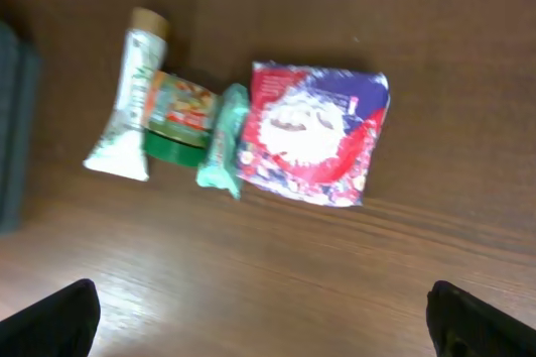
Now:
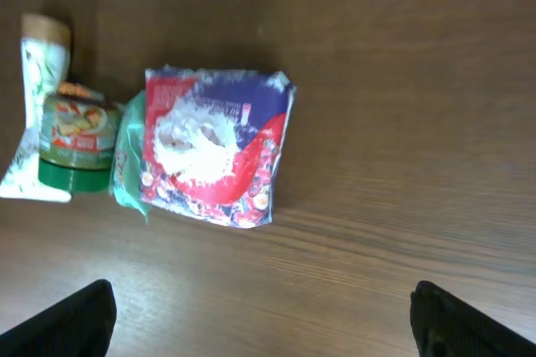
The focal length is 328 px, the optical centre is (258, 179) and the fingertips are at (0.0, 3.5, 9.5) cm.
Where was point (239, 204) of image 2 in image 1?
[339, 184]
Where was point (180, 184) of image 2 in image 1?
[284, 162]
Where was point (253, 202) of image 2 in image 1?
[353, 182]
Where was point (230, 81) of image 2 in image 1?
[340, 76]
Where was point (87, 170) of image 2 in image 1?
[190, 146]
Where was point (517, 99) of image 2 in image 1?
out of view
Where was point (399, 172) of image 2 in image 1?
[480, 170]
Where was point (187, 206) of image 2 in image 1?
[286, 183]
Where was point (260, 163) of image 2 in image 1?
[362, 149]
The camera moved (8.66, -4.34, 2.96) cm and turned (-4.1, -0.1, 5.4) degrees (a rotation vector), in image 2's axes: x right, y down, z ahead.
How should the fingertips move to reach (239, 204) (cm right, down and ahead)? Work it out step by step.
Same point in image 1: (339, 184)
Lens distortion: small
Without the rotation = (339, 184) rotated by (4.1, 0.1, -5.4) degrees = (339, 153)
Disparity in x = 339 - 239 = 100 px
Pixels from centre = 339 - 258 = 81 px
Depth = (focal length * move right - pixels from centre * move ahead) / disparity = (328 * 8.66 - 81 * 2.96) / 100 = (2840.48 - 239.76) / 100 = 2600.72 / 100 = 26.0 cm
Right of the camera = (x - centre x) * depth / focal length = (239 - 258) * 26.0 / 328 = -1.5 cm
Down from the camera = (y - centre y) * depth / focal length = (204 - 179) * 26.0 / 328 = 2.0 cm
From the fingertips = (right, down, depth) - fingertips = (-1.5, 2.0, 26.0) - (0.0, 3.5, 9.5) = (-1.5, -1.5, 16.5) cm
Would closing now pinch that exact spot? no
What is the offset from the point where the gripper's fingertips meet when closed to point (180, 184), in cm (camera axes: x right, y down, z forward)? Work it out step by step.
Same point in image 1: (284, 162)
Lens distortion: small
Without the rotation = (284, 162) rotated by (4.1, 0.1, -5.4) degrees = (282, 136)
Disparity in x = 282 - 180 = 102 px
Pixels from centre = 282 - 258 = 24 px
Depth = (focal length * move right - pixels from centre * move ahead) / disparity = (328 * 8.66 - 24 * 2.96) / 102 = (2840.48 - 71.04) / 102 = 2769.44 / 102 = 27.2 cm
Right of the camera = (x - centre x) * depth / focal length = (180 - 258) * 27.2 / 328 = -6.5 cm
Down from the camera = (y - centre y) * depth / focal length = (184 - 179) * 27.2 / 328 = 0.4 cm
From the fingertips = (right, down, depth) - fingertips = (-6.5, 0.4, 27.2) - (0.0, 3.5, 9.5) = (-6.5, -3.1, 17.7) cm
Would closing now pinch that exact spot? no
